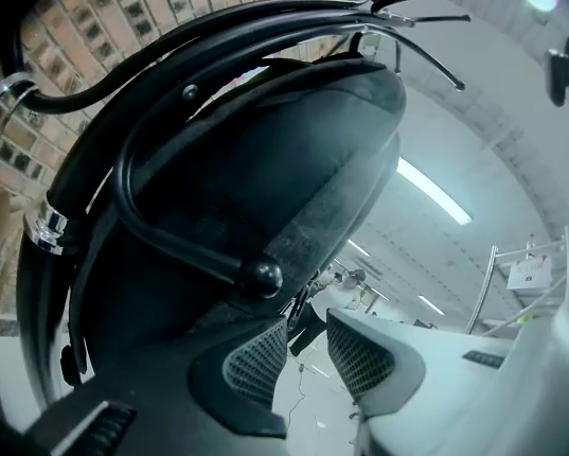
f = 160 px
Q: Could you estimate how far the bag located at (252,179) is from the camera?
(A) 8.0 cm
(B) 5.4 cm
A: (A)
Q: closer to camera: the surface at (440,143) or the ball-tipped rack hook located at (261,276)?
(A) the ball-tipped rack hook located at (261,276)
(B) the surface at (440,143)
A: (A)
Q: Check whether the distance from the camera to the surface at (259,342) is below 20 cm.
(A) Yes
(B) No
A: (A)
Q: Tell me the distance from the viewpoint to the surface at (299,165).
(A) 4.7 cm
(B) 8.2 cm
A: (B)
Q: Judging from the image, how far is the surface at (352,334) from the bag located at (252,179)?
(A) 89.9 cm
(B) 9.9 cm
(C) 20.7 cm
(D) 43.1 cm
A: (B)
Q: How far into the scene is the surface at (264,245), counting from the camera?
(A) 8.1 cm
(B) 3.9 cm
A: (A)
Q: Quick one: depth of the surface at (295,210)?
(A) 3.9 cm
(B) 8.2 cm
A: (B)
